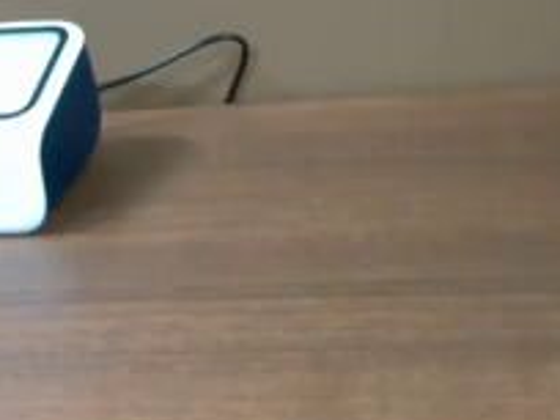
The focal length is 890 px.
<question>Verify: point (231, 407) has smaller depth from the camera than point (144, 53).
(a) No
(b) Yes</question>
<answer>(b) Yes</answer>
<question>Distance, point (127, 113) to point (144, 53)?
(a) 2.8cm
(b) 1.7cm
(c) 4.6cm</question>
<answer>(c) 4.6cm</answer>
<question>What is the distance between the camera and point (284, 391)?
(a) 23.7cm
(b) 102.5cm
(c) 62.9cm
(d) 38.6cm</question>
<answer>(d) 38.6cm</answer>
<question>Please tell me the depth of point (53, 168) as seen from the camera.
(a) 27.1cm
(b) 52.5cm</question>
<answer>(b) 52.5cm</answer>
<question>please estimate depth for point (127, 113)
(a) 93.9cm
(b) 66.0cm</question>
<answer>(b) 66.0cm</answer>
